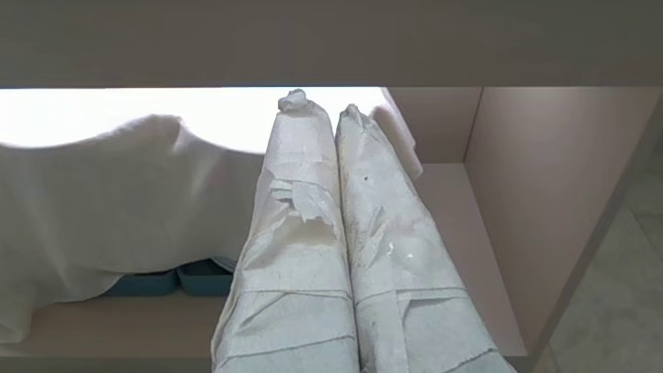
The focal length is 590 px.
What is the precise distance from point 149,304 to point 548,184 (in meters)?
0.492

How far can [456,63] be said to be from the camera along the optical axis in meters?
0.429

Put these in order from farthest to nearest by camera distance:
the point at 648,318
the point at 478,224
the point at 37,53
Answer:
the point at 648,318, the point at 478,224, the point at 37,53

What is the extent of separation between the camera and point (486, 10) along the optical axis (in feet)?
1.304

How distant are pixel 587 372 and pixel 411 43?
96.2 cm

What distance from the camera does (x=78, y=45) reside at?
39.0cm

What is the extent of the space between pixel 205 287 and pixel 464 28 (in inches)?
18.67

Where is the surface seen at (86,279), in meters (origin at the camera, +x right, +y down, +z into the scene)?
(-0.295, 0.111, 0.690)

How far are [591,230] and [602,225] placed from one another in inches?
0.44

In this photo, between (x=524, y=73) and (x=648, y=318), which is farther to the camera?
(x=648, y=318)

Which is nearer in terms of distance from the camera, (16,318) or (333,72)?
(333,72)

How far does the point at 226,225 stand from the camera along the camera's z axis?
2.145ft

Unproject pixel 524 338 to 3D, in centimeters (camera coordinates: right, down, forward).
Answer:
(22.9, 18.1, 73.4)

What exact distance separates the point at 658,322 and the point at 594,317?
0.128 meters

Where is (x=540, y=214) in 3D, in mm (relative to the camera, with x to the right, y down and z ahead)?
(230, 31, 677)

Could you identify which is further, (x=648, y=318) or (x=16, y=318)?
(x=648, y=318)

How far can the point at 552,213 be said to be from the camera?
0.646 m

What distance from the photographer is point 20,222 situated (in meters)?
0.634

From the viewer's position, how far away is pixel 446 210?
2.916ft

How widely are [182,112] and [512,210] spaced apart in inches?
16.62

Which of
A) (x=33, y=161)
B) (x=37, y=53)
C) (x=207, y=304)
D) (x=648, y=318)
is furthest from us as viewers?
(x=648, y=318)

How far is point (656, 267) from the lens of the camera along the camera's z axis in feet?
4.372

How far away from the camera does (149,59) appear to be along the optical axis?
0.403 meters
